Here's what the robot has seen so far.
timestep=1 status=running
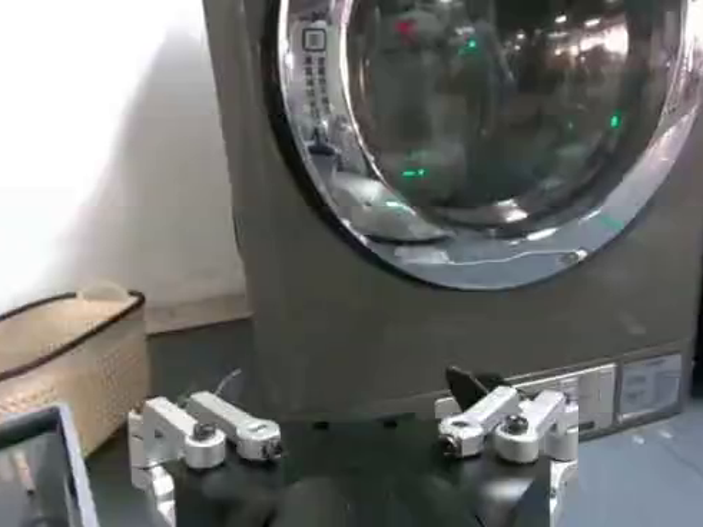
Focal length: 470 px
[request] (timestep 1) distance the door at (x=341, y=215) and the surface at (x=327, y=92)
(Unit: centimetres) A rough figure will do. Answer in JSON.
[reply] {"value_cm": 13}
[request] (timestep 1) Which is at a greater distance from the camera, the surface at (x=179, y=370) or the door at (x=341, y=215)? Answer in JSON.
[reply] {"value": "surface at (x=179, y=370)"}
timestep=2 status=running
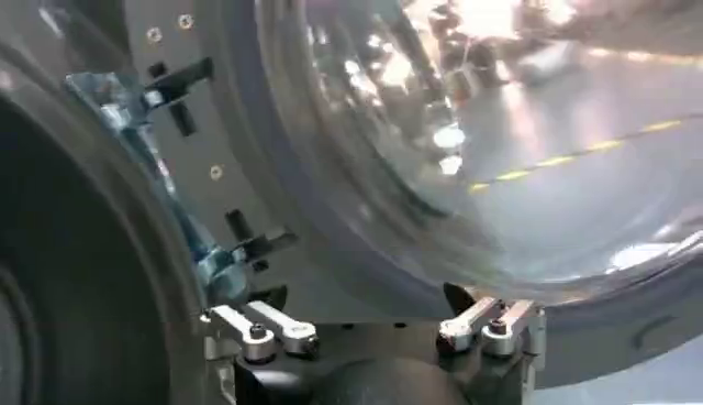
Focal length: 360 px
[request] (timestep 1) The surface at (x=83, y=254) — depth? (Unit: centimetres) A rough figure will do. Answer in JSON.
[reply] {"value_cm": 132}
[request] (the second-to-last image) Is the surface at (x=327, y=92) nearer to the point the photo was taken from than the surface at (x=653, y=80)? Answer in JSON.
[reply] {"value": true}
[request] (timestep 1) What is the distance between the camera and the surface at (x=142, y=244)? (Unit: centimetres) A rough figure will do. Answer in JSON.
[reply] {"value_cm": 136}
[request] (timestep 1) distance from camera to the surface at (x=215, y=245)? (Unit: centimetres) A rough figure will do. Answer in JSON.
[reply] {"value_cm": 142}
